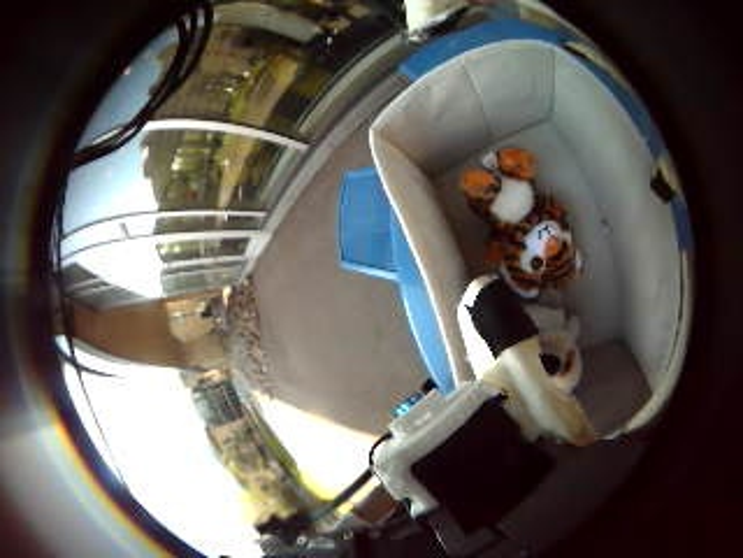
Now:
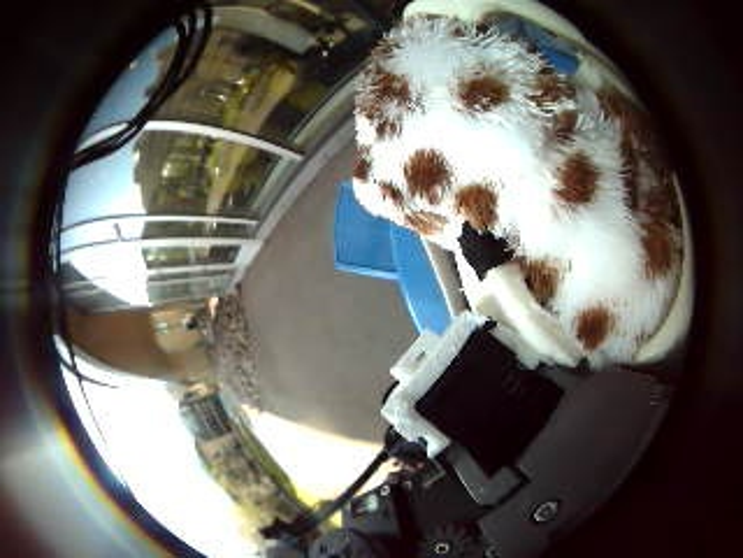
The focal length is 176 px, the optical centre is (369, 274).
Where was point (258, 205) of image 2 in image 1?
[267, 197]
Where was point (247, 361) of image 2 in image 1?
[258, 350]
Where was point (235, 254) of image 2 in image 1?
[245, 246]
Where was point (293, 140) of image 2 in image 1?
[299, 130]
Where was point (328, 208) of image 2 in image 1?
[336, 198]
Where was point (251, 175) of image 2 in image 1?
[259, 167]
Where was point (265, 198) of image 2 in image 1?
[273, 190]
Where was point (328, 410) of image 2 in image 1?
[335, 401]
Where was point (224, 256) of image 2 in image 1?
[234, 248]
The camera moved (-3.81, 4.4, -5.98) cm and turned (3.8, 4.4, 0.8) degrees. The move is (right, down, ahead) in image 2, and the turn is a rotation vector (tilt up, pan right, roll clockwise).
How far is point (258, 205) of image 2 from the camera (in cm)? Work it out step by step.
In image 1: (267, 197)
Lens distortion: too large to triangulate
Estimated depth ~ 186.5 cm
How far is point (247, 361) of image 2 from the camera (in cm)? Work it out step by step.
In image 1: (258, 350)
Lens distortion: too large to triangulate
Estimated depth ~ 342.4 cm
